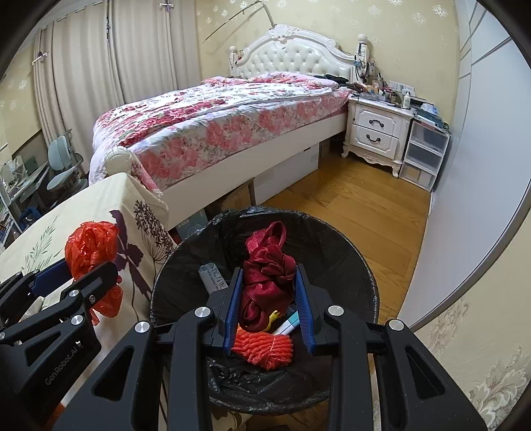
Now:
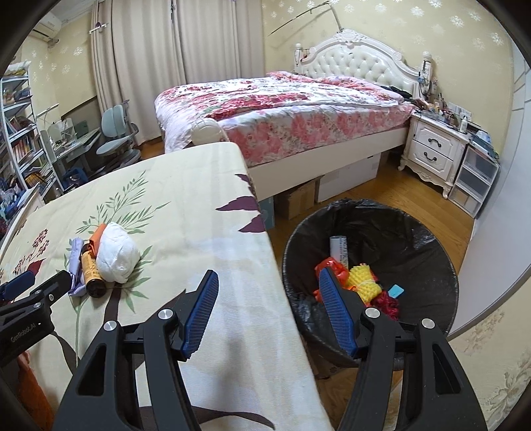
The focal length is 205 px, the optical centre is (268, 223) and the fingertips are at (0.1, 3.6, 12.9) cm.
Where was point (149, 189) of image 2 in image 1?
[54, 237]
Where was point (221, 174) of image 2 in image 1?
[100, 212]
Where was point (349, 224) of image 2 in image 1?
[239, 237]
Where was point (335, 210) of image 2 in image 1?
[213, 225]
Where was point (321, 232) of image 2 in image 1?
[206, 250]
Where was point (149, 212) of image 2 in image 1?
[50, 260]
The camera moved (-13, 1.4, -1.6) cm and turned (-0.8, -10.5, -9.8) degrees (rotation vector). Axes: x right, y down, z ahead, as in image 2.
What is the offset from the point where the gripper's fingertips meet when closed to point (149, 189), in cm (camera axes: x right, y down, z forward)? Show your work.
Match in image 1: (54, 237)
Lens distortion: too large to triangulate
Estimated depth ≈ 26.7 cm
Right of the camera ≈ -17.8 cm
Down from the camera ≈ -5.0 cm
From the fingertips = (right, down, depth) - fingertips = (-17.8, -5.0, 26.7) - (0.1, 3.6, 12.9) = (-17.9, -8.6, 13.8) cm
If I closed now, would that point be between the fingertips? no
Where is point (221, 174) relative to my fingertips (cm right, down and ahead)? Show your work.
Match in image 1: (100, 212)
Lens distortion: too large to triangulate
Estimated depth ≈ 28.4 cm
Right of the camera ≈ -6.7 cm
Down from the camera ≈ -7.1 cm
From the fingertips = (right, down, depth) - fingertips = (-6.7, -7.1, 28.4) - (0.1, 3.6, 12.9) = (-6.8, -10.7, 15.5) cm
If I closed now, would that point be between the fingertips? no
